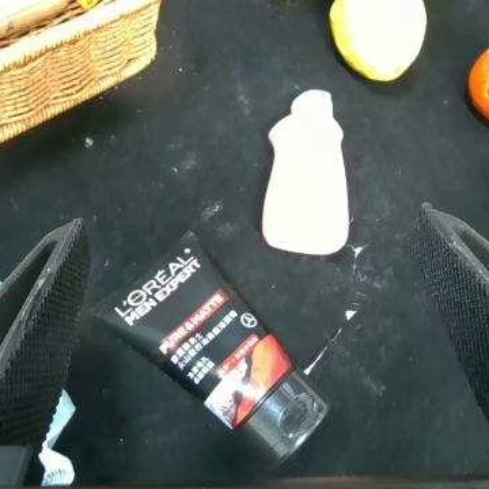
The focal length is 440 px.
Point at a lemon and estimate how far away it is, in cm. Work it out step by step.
Position in the image: (379, 26)
Edge pixels: (334, 40), (421, 40)
Span in the image = 421 − 334 = 87 px
Real span ≈ 6.3 cm
Distance = focal length × real span / span in the image = 440 × 6.3 / 87 = 31.9 cm
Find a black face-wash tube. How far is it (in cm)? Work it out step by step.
Position in the image: (179, 314)
Edge pixels: (145, 274), (290, 452)
Span in the image = √((290 − 145)² + (452 − 274)²) = 230 px
Real span ≈ 12.1 cm
Distance = focal length × real span / span in the image = 440 × 12.1 / 230 = 23.1 cm
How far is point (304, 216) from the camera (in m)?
0.267
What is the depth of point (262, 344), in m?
0.228
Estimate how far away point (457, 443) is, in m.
0.274
